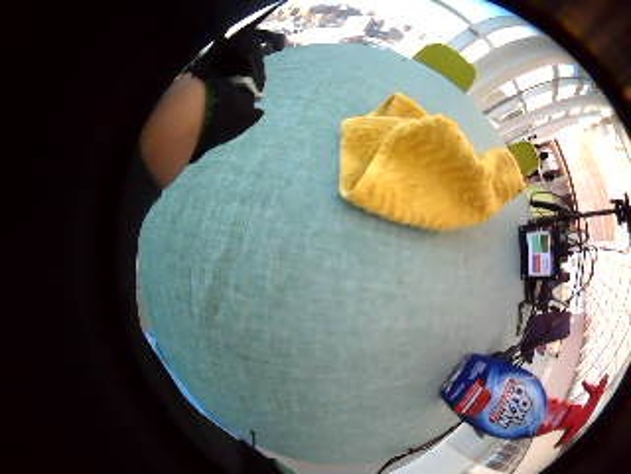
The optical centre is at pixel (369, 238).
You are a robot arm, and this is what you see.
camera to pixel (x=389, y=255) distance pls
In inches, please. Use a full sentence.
Seen from the camera, pixel (x=389, y=255) lies at a depth of 5.4 in.
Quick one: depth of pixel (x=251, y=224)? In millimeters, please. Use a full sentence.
In this image, the depth of pixel (x=251, y=224) is roughly 98 mm.
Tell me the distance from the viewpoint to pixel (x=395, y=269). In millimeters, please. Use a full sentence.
Measured from the camera, pixel (x=395, y=269) is 137 mm away.
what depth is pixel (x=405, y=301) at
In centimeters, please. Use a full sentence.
Pixel (x=405, y=301) sits 13.5 cm from the camera.
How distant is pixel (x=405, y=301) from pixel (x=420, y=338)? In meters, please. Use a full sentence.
The estimated distance from pixel (x=405, y=301) to pixel (x=420, y=338) is 0.048 m.
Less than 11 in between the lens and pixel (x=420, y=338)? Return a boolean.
true
